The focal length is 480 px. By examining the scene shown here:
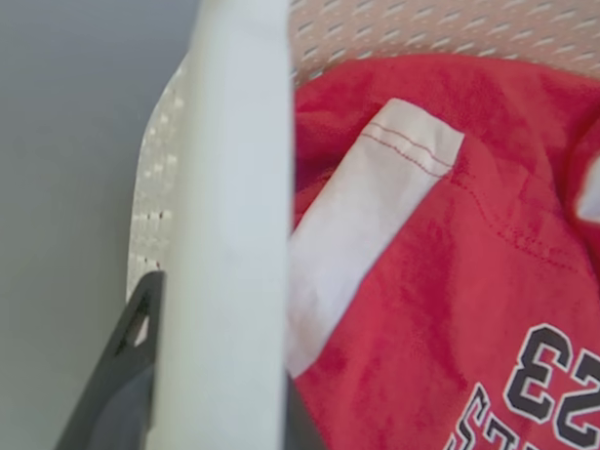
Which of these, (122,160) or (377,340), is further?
(122,160)

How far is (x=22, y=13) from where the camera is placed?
0.17 m

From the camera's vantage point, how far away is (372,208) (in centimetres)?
14.5

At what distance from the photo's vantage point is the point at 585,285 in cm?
16.8

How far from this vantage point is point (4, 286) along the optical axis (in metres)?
0.16

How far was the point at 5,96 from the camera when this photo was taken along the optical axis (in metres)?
0.17

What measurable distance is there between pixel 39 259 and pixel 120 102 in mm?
75

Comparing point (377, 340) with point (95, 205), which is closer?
point (377, 340)

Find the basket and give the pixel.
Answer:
[527, 13]

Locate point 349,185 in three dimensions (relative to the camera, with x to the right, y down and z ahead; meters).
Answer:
(0.014, -0.011, 0.146)

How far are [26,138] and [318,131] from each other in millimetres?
113

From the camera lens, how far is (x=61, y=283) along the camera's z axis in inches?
6.71

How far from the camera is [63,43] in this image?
18.3 cm

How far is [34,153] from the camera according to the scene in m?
0.17

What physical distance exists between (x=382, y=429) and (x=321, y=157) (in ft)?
0.28

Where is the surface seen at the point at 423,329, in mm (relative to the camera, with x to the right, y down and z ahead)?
(34, 29, 144)

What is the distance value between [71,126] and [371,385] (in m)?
0.15
